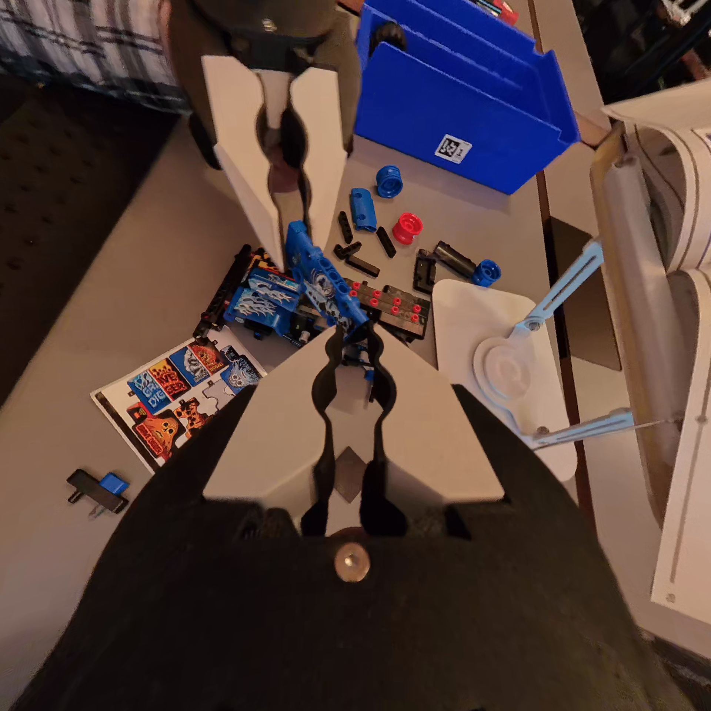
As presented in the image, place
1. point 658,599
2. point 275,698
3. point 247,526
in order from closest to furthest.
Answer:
point 275,698 → point 247,526 → point 658,599

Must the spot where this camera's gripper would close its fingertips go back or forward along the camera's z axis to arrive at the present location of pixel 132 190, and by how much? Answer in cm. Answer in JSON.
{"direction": "forward", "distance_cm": 11.9}

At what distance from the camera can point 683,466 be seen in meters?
0.126

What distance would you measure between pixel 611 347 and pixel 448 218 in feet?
0.969

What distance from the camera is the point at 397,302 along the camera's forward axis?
219 mm

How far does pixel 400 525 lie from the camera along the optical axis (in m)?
0.246

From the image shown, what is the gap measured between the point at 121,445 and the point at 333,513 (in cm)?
16.2

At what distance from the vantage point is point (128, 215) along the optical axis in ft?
0.875

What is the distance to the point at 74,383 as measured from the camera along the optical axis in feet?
0.699

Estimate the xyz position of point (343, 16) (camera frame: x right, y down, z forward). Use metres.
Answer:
(-0.006, -0.180, 0.159)

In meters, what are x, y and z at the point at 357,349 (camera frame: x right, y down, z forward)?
(0.002, -0.005, 0.266)

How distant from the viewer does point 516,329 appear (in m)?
0.364

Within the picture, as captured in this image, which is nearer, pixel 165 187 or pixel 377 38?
pixel 165 187

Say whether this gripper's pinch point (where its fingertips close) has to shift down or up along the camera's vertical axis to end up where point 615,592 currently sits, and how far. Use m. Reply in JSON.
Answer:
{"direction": "down", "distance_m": 0.054}

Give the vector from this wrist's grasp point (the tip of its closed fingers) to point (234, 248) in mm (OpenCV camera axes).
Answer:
(-118, -89, 137)

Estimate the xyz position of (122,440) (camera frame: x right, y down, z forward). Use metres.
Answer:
(-0.165, 0.060, 0.211)

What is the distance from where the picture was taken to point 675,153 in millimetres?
197

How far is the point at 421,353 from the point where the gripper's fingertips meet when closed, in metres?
0.181

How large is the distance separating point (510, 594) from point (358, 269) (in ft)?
1.023

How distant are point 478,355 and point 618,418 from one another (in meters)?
0.144

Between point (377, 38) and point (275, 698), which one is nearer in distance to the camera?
point (275, 698)

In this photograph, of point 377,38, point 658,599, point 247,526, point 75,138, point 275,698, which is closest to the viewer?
point 275,698

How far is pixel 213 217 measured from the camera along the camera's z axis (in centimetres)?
29.3

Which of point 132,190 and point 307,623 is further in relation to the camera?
point 132,190

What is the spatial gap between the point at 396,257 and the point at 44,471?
1.153ft

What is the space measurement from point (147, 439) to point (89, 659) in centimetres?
20.9

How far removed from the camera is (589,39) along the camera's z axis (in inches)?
74.26
